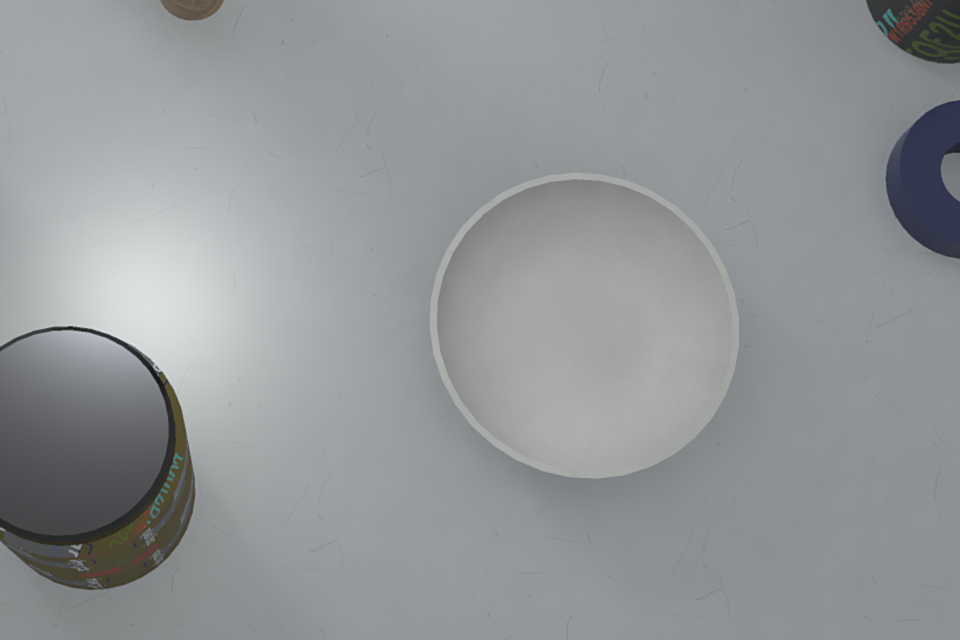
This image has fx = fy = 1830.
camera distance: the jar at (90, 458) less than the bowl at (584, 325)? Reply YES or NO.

YES

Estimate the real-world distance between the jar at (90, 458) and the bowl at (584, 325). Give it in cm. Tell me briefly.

The distance of the jar at (90, 458) from the bowl at (584, 325) is about 26.0 cm.

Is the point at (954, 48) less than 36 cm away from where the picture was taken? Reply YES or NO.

NO

